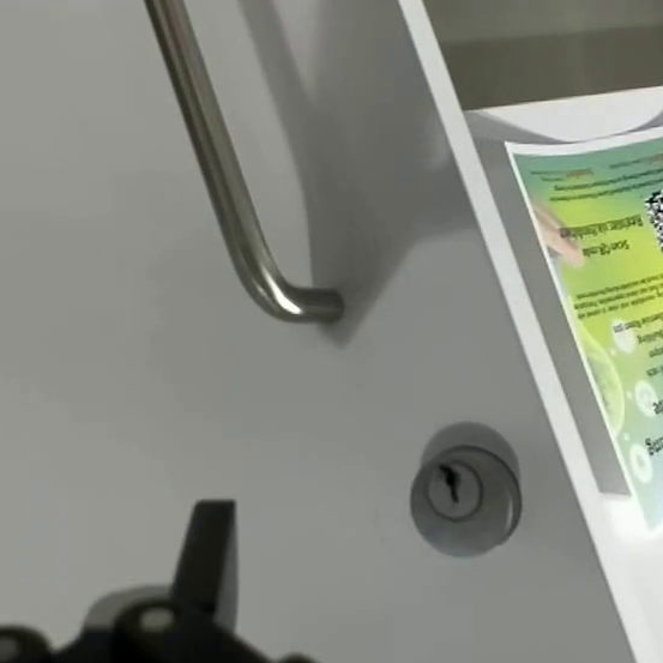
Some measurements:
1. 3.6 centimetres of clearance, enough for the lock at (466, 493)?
Yep.
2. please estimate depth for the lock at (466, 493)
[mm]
180 millimetres.
